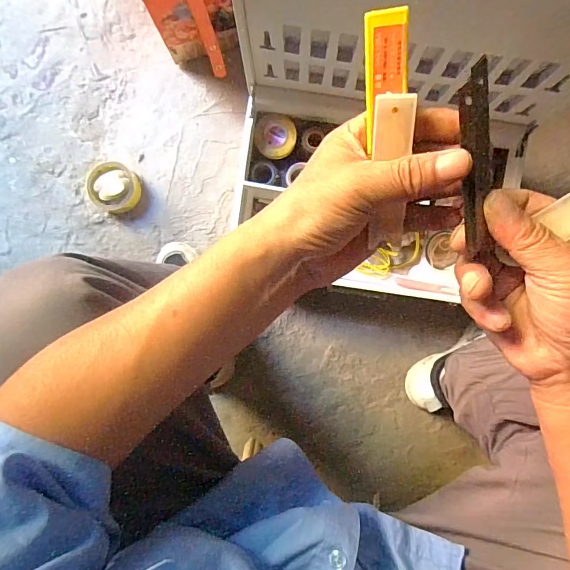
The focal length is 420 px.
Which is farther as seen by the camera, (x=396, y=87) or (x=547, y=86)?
(x=547, y=86)

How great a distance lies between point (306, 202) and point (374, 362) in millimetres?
651

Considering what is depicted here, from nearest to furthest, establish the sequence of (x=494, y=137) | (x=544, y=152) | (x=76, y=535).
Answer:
(x=76, y=535) < (x=494, y=137) < (x=544, y=152)

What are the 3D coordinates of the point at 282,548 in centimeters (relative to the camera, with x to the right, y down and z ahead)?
(-0.2, 23.0, 35.5)

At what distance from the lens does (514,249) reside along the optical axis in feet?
0.795

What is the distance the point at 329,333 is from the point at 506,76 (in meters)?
0.511

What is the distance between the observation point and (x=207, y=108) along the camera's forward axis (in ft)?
2.825

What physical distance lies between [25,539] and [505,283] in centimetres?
31.6

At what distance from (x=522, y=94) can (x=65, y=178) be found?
2.849 feet

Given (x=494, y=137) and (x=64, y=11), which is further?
(x=64, y=11)

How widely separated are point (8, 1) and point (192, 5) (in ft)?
1.703

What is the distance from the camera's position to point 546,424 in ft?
0.903

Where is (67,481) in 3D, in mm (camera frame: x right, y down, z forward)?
(-127, 115, 241)

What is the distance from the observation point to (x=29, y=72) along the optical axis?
2.961ft

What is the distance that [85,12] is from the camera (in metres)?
0.880

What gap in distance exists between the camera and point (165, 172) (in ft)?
2.862

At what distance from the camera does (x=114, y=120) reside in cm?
87.8

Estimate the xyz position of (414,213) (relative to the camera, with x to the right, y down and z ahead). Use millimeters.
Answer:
(89, -49, 288)

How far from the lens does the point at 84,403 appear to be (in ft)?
0.817

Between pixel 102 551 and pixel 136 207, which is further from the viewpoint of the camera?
pixel 136 207

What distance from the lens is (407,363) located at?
0.844 metres

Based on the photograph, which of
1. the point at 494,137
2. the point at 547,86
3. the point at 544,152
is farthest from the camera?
the point at 544,152

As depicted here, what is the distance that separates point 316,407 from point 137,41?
836 mm
